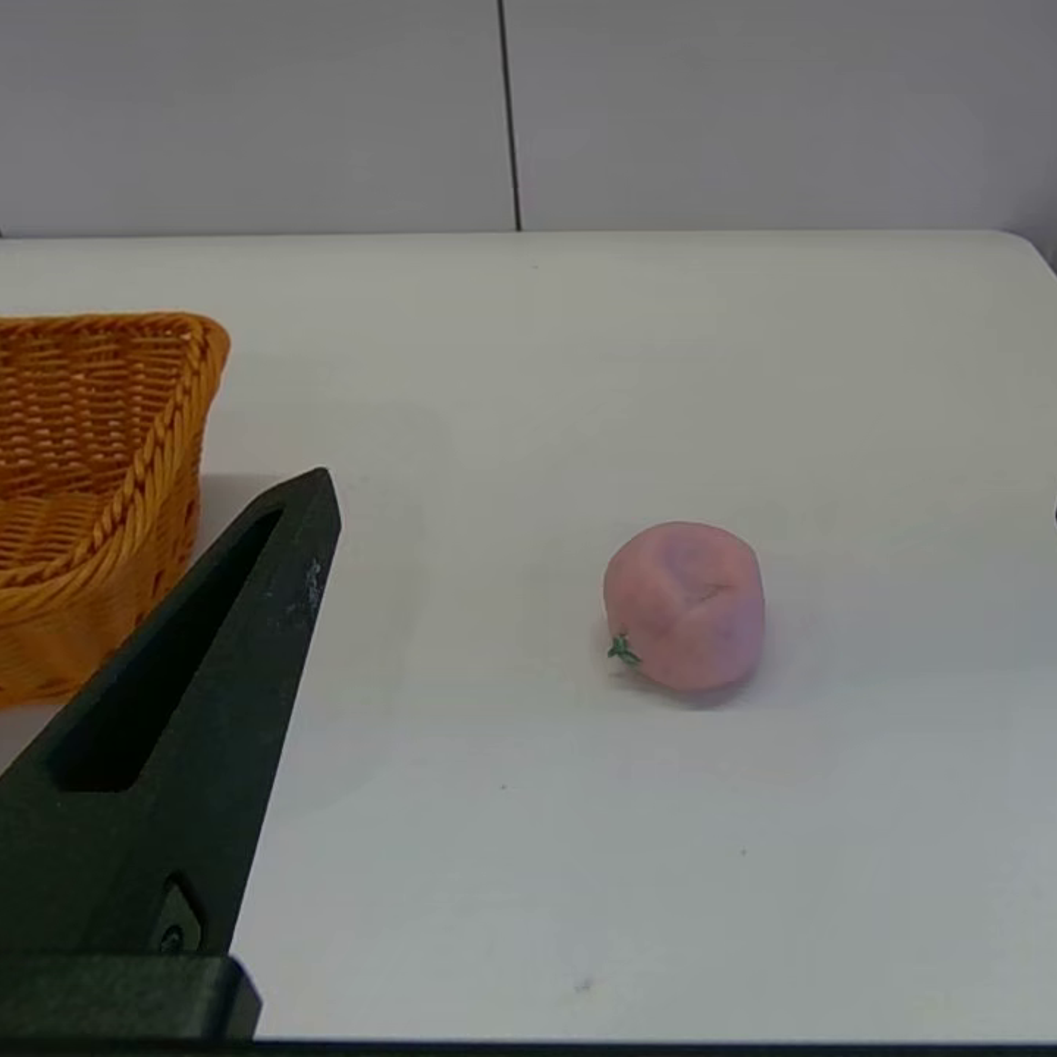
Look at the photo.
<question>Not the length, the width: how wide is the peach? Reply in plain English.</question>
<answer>The real width of the peach is roughly 6.3 cm.</answer>
